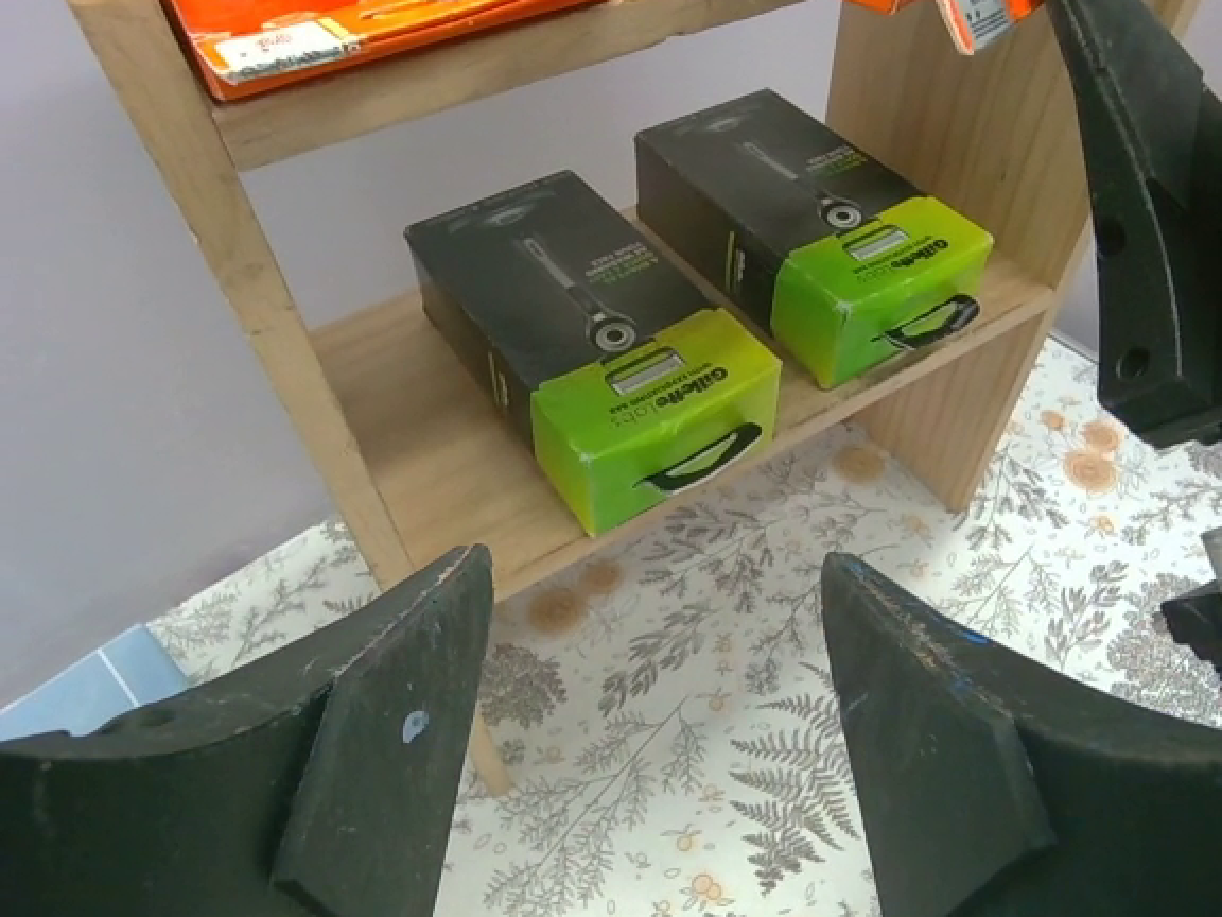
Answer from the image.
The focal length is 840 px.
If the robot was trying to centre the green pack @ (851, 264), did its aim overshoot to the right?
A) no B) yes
A) no
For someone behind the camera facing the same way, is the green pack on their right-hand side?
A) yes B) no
A) yes
